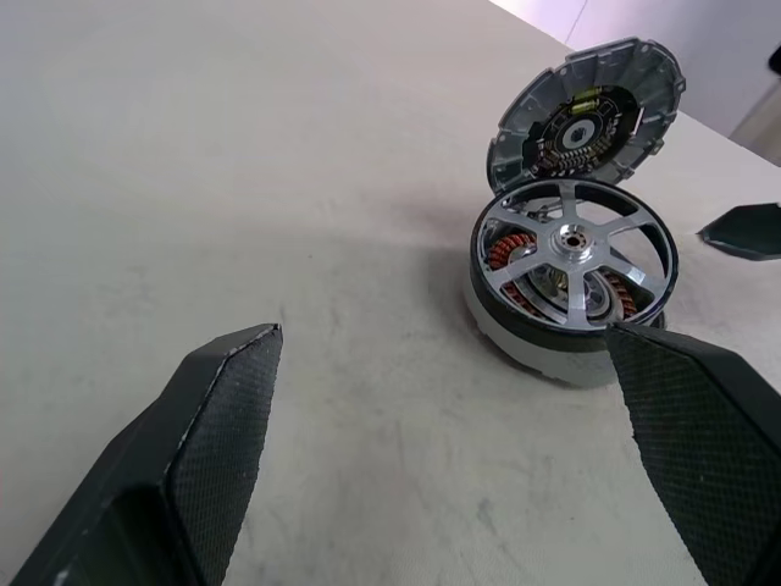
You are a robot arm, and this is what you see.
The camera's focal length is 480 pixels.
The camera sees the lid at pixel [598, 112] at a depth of 19.5 cm.
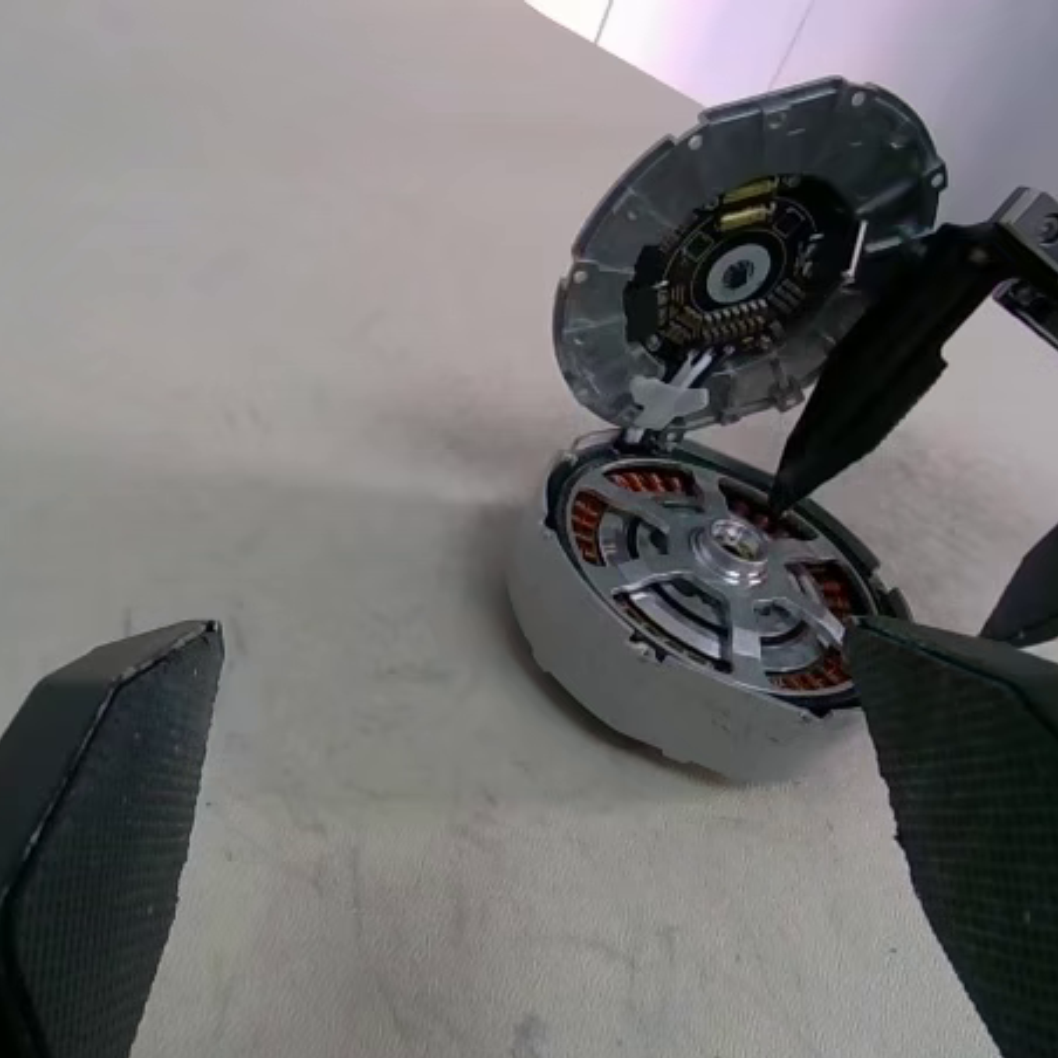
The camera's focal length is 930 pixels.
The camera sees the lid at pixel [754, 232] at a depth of 19.0 cm.
